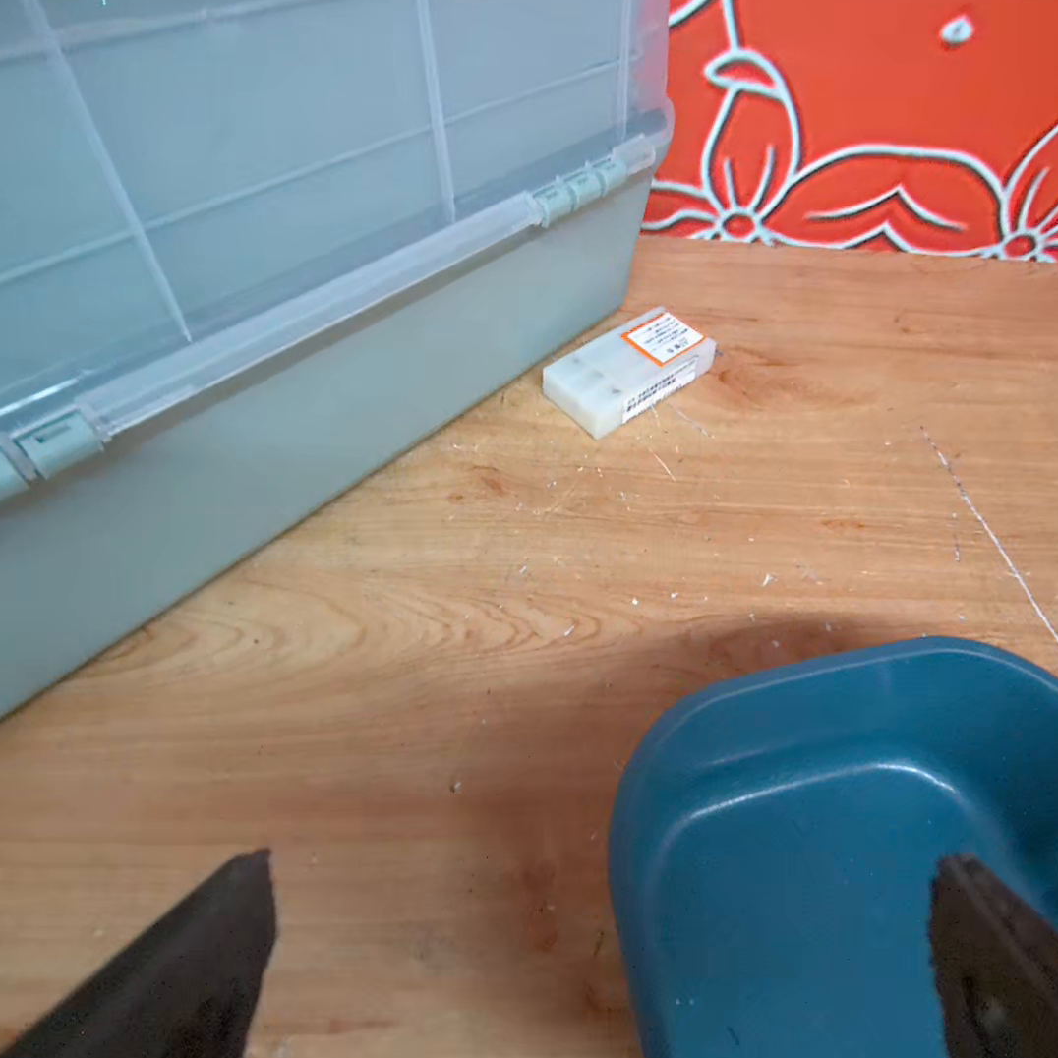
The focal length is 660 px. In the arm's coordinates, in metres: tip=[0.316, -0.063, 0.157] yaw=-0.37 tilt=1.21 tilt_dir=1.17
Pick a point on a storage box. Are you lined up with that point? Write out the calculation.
Storage box: pixel (113, 228)
Going straight down, the gripper lands at: (556, 1031)
Offset right in the image: about -0.121 m
Offset up in the image: about 0.134 m
Image right, in the arm's axes = (cos(yaw), sin(yaw)) = (cos(-0.37), sin(-0.37)) = (0.932, -0.362)
Image up, in the arm's axes = (-sin(yaw), cos(yaw)) = (0.362, 0.932)
Move = offset right * image right + offset up * image up = -0.121 * (0.932, -0.362) + 0.134 * (0.362, 0.932) = (-0.064, 0.169) m
Goal = tip + move = (0.316, -0.063) + (-0.064, 0.169) = (0.252, 0.106) m
Distance to move = sqrt((-0.064)^2 + 0.169^2) = 0.181 m
Lined up (within 0.02 m)? 0.181 >= 0.02, so no
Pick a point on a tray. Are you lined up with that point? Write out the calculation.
Tray: pixel (814, 778)
Going straight down, the gripper lands at: (556, 1031)
Offset right in the image: about 0.095 m
Offset up in the image: about 0.072 m
Image right, in the arm's axes = (cos(yaw), sin(yaw)) = (cos(-0.37), sin(-0.37)) = (0.932, -0.362)
Image up, in the arm's axes = (-sin(yaw), cos(yaw)) = (0.362, 0.932)
Move = offset right * image right + offset up * image up = 0.095 * (0.932, -0.362) + 0.072 * (0.362, 0.932) = (0.115, 0.033) m
Goal = tip + move = (0.316, -0.063) + (0.115, 0.033) = (0.431, -0.030) m
Distance to move = sqrt(0.115^2 + 0.033^2) = 0.120 m
Lined up (within 0.02 m)? 0.120 >= 0.02, so no
